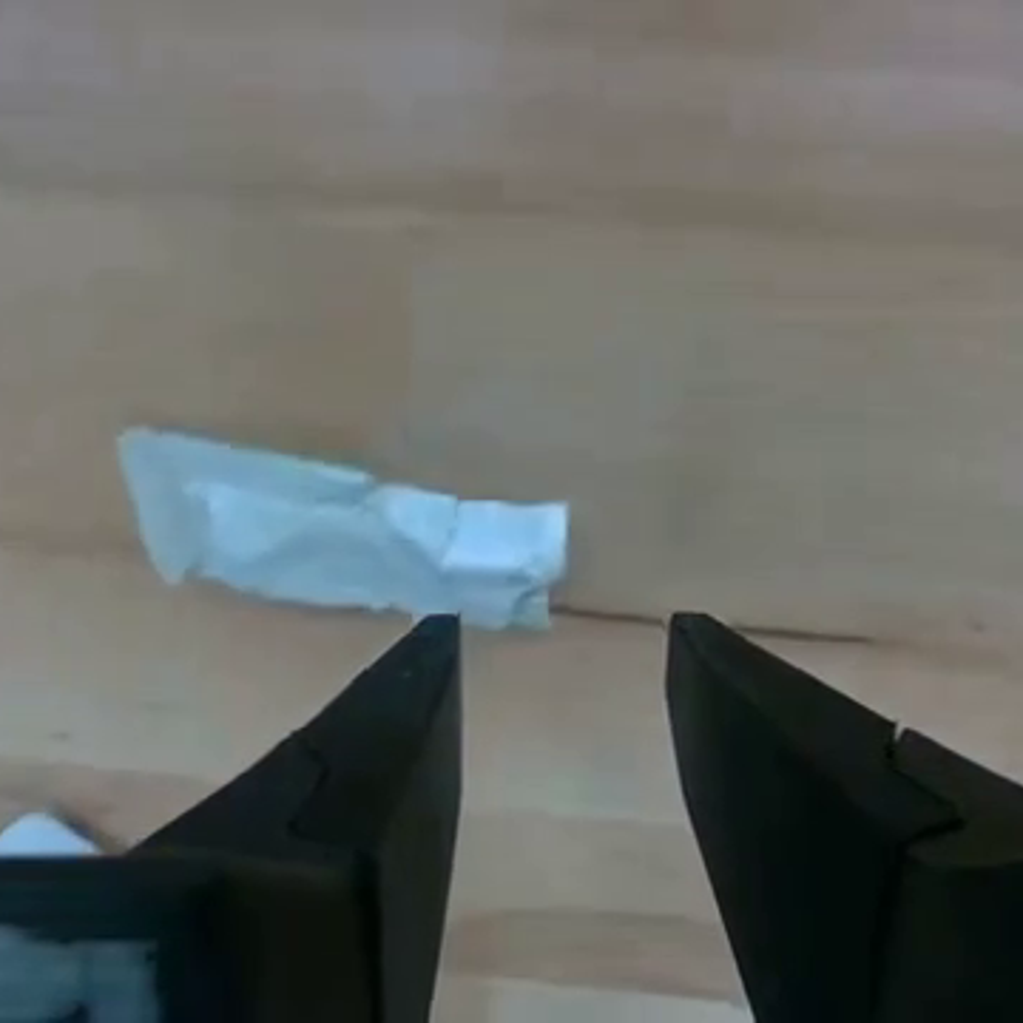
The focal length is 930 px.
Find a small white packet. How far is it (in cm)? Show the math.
Position in the image: (339, 532)
Endpoints: (130, 498), (560, 577)
Span in pixels = sqrt((560 - 130)^2 + (577 - 498)^2) = 437 px
Physical span ≈ 5.8 cm
Depth = focal length * physical span / span in pixels = 930 * 5.8 / 437 = 12.3 cm
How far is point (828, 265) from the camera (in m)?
0.097
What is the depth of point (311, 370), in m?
0.110
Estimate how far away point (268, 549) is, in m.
0.123
